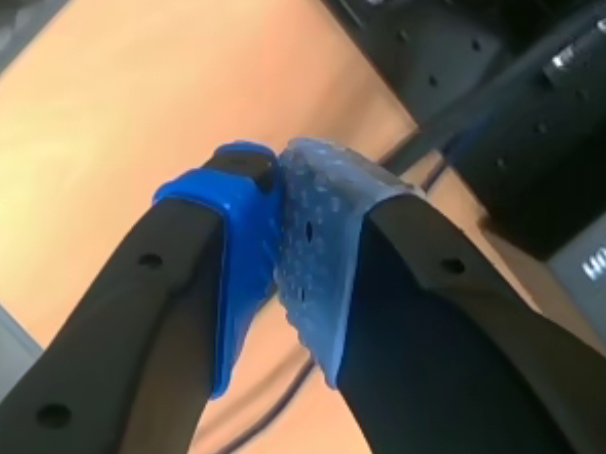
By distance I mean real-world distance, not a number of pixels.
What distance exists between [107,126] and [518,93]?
22.5 cm

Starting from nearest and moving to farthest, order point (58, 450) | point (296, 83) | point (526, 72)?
point (58, 450), point (526, 72), point (296, 83)

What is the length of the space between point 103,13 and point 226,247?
0.33 meters

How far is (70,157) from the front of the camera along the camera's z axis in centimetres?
41.9

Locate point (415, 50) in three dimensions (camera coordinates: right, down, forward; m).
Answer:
(0.060, -0.096, 0.440)

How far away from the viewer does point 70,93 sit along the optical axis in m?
0.41

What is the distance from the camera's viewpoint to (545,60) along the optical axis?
0.39m

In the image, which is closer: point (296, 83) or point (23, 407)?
point (23, 407)

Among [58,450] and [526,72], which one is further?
[526,72]

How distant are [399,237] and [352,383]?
0.081 ft

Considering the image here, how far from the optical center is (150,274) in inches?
3.53

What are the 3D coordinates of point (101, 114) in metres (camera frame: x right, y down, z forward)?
(-0.107, -0.060, 0.417)

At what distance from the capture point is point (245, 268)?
0.12 metres

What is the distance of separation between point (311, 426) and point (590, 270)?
0.18 meters

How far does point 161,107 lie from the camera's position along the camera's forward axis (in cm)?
42.3

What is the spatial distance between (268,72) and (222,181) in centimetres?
33.1

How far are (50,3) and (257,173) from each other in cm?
32.6

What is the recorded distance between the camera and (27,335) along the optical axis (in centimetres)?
43.7

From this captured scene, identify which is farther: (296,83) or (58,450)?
(296,83)

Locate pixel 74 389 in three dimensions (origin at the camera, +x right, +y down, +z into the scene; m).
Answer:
(-0.020, 0.014, 0.071)

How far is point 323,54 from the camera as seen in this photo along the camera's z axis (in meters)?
0.44

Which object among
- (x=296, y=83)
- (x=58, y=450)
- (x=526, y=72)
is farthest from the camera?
(x=296, y=83)

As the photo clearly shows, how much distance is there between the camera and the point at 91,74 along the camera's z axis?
411 millimetres
